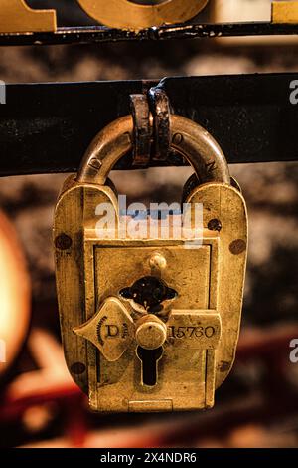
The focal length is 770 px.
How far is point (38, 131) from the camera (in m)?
0.355
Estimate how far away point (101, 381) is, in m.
0.323
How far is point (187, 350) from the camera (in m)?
0.318
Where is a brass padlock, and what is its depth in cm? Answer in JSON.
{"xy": [151, 283], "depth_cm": 30.9}
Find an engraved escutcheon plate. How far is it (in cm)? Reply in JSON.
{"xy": [109, 330], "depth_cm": 31.1}
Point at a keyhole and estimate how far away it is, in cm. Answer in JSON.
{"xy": [149, 364], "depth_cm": 31.8}
